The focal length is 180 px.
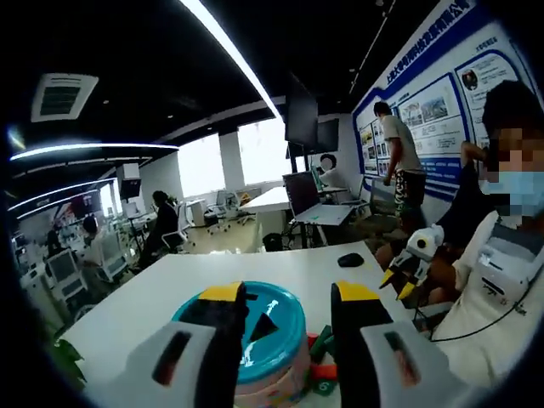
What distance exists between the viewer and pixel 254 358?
0.139 m

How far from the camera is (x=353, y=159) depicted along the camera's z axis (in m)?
4.191

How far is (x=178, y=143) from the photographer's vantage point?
4.666m

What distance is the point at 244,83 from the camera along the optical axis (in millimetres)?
2668

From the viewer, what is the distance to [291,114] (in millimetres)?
714

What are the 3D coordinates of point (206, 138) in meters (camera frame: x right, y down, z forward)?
(-2.304, -2.025, 4.710)

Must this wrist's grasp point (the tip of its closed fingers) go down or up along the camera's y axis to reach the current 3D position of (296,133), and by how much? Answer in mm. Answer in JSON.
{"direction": "up", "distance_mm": 391}

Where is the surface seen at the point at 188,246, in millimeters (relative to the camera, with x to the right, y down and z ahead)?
(-1841, 786, 3017)

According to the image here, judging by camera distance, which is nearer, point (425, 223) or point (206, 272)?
point (206, 272)

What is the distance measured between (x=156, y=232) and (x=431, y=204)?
12.008ft

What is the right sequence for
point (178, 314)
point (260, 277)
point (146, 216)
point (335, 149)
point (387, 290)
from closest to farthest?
point (178, 314) < point (387, 290) < point (260, 277) < point (335, 149) < point (146, 216)

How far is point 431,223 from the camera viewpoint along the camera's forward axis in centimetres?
154.6

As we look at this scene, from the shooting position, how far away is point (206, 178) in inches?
193.11

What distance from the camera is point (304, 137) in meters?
0.929

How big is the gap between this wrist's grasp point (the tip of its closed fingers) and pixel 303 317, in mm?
124

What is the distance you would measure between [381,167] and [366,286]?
300.5 cm

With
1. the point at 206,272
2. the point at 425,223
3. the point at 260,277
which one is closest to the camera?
the point at 260,277

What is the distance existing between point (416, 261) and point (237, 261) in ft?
2.383

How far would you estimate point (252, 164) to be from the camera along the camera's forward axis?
4679 millimetres

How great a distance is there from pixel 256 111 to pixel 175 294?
14.797 ft

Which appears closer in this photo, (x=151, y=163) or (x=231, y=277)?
(x=231, y=277)

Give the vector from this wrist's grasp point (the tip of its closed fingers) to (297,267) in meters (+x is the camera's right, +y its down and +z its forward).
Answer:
(0.057, 0.193, 0.557)

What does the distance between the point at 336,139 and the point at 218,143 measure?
4.150 m

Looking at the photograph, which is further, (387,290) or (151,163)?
(151,163)

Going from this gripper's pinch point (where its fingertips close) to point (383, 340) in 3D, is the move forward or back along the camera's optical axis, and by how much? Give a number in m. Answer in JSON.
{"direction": "back", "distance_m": 0.082}

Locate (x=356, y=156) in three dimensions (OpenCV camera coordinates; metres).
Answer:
(1.843, -1.251, 4.170)

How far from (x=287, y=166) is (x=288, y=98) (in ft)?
12.925
